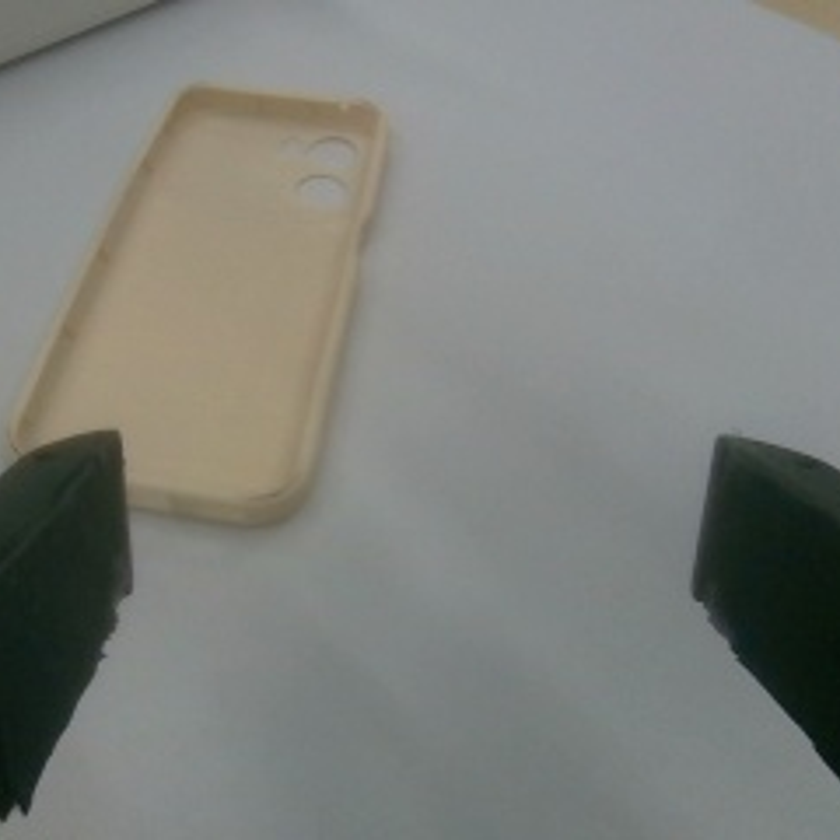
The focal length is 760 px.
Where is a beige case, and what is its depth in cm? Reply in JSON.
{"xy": [194, 341], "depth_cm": 22.7}
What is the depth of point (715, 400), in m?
0.22
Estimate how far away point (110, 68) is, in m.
0.30
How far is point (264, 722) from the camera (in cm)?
16.9
